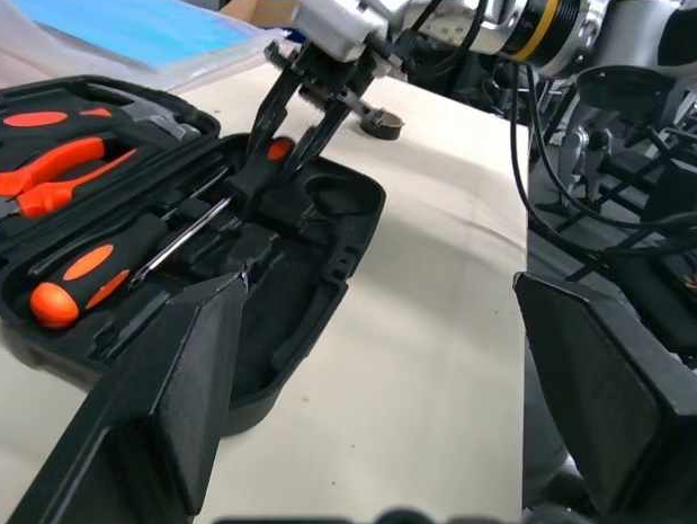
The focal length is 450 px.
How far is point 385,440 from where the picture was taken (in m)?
0.22

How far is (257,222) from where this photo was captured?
294 mm

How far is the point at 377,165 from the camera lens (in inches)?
17.89

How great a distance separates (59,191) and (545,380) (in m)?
0.26

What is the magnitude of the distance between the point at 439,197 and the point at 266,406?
296mm

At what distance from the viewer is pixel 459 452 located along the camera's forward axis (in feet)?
0.73

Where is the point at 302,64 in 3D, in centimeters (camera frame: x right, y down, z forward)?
(-3.0, -12.5, 28.1)

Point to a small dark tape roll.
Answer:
(382, 125)

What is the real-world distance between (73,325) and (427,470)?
17.9 cm

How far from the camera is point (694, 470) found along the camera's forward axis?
0.06m

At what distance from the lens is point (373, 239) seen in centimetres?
34.6

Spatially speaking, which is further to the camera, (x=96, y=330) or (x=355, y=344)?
(x=355, y=344)

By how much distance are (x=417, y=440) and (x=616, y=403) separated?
0.547 feet

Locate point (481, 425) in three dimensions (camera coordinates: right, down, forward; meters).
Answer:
(0.071, 0.088, 0.238)

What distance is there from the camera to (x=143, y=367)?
0.210ft

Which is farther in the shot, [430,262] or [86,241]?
[430,262]

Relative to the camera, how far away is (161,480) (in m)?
0.06
